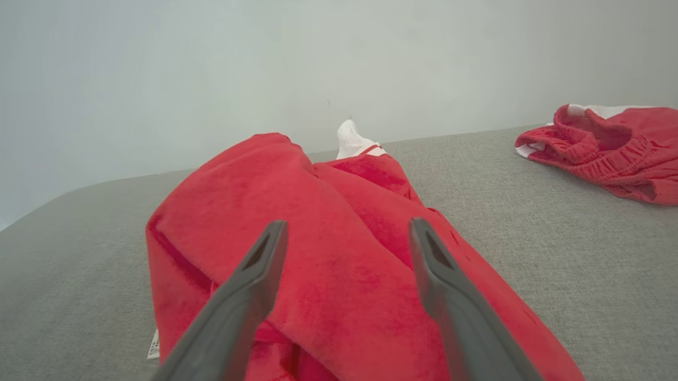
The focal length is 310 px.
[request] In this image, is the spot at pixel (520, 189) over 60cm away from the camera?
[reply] no
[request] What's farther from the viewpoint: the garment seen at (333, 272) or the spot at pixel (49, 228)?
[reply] The more distant is the spot at pixel (49, 228).
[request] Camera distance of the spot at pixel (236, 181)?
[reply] Approximately 24.5cm.
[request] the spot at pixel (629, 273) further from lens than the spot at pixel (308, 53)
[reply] no
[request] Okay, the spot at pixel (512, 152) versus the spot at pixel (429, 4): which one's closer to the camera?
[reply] Closer: the spot at pixel (512, 152)
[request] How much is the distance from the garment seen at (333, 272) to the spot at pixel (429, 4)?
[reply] ~48.7cm
